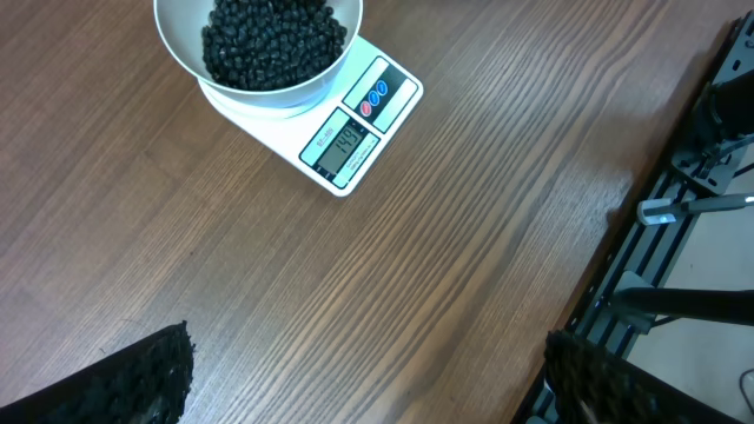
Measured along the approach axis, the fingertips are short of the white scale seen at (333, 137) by 30.4 cm.
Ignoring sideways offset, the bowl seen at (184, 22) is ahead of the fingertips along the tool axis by 29.8 cm.
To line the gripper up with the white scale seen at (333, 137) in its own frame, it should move 4.4 cm left and 2.7 cm down.
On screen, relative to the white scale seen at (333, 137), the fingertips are lower.
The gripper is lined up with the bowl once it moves 16.9 cm left and 7.6 cm up.
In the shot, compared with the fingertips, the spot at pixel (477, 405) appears lower.
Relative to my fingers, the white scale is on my left.
